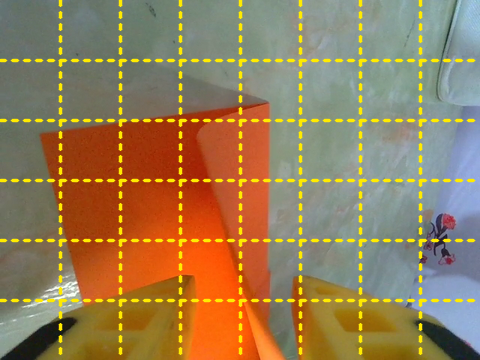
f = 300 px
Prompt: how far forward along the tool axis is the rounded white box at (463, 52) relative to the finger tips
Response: around 30.1 cm

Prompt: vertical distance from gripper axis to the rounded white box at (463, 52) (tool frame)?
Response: 3.6 cm up

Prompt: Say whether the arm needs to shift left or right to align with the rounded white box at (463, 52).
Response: right

